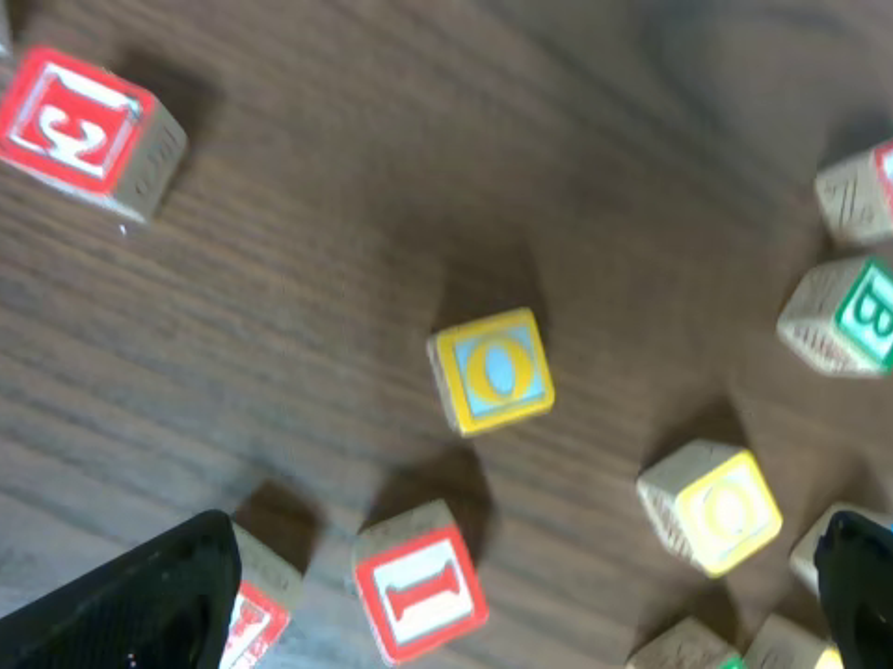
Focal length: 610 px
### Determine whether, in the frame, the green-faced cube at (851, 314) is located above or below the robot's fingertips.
above

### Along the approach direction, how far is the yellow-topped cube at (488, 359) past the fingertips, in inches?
3 inches

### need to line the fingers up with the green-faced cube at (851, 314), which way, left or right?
right

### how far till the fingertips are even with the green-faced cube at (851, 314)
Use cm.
12 centimeters

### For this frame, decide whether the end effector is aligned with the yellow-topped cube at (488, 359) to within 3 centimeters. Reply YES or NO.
YES

